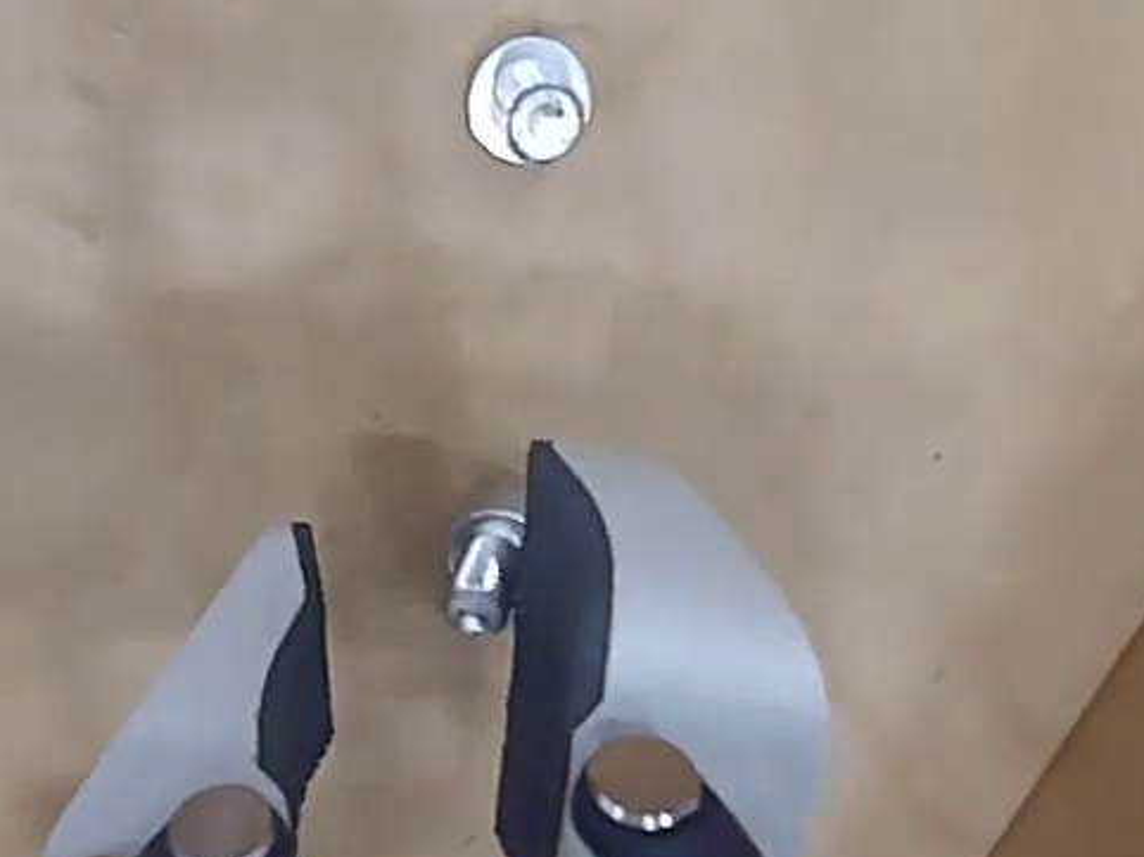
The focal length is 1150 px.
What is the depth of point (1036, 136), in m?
0.130
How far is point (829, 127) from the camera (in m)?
0.129
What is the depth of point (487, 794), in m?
0.168
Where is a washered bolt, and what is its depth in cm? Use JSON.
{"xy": [530, 96], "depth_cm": 12.2}
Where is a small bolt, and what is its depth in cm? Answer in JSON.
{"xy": [485, 566], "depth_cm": 14.3}
